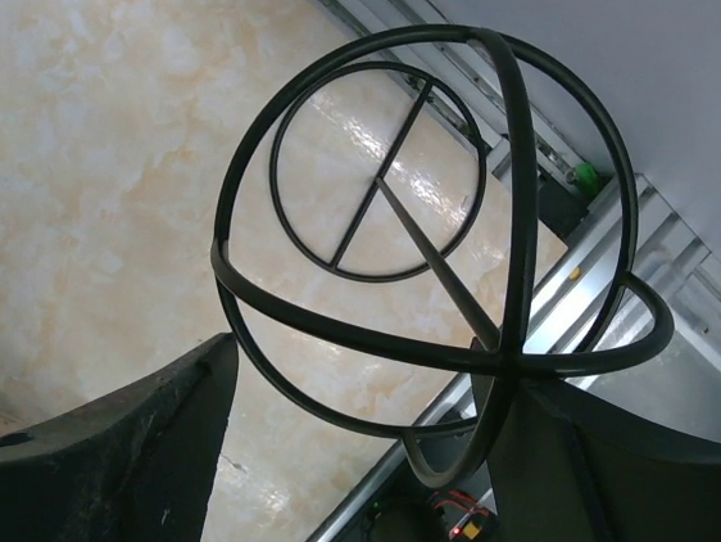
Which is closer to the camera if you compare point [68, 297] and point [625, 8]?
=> The nearer one is point [625, 8].
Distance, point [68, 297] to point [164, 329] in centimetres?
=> Straight line: 6.4 cm.
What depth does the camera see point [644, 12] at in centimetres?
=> Around 21.6 cm.
